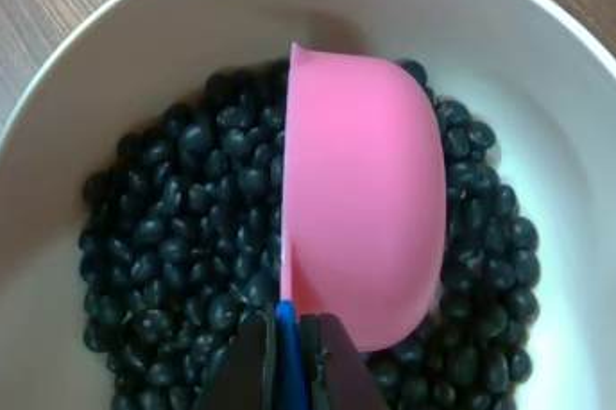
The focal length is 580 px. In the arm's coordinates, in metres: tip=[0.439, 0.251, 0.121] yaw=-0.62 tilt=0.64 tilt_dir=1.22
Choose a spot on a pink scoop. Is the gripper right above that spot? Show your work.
Pink scoop: at (359, 203)
Where the gripper would land: (293, 342)
Gap right in the image ~ 0.009 m
Gap up in the image ~ 0.024 m
Image right, in the arm's axes = (cos(yaw), sin(yaw)) = (cos(-0.62), sin(-0.62)) = (0.814, -0.581)
Image up, in the arm's axes = (-sin(yaw), cos(yaw)) = (0.581, 0.814)
Move = gap right * image right + gap up * image up = 0.009 * (0.814, -0.581) + 0.024 * (0.581, 0.814) = (0.021, 0.014) m
Target = tip + move = (0.439, 0.251) + (0.021, 0.014) = (0.460, 0.265) m
Distance to move = sqrt(0.021**2 + 0.014**2) = 0.025 m
Lined up (within 0.02 m)? 0.025 >= 0.02, so no
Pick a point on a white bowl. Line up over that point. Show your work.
White bowl: at (607, 203)
Where the gripper would land: (293, 342)
Gap right in the image ~ 0.066 m
Gap up in the image ~ 0.025 m
Image right, in the arm's axes = (cos(yaw), sin(yaw)) = (cos(-0.62), sin(-0.62)) = (0.814, -0.581)
Image up, in the arm's axes = (-sin(yaw), cos(yaw)) = (0.581, 0.814)
Move = gap right * image right + gap up * image up = 0.066 * (0.814, -0.581) + 0.025 * (0.581, 0.814) = (0.068, -0.018) m
Target = tip + move = (0.439, 0.251) + (0.068, -0.018) = (0.507, 0.233) m
Distance to move = sqrt(0.068**2 + (-0.018)**2) = 0.070 m
Lined up already (within 0.02 m)? 0.070 >= 0.02, so no
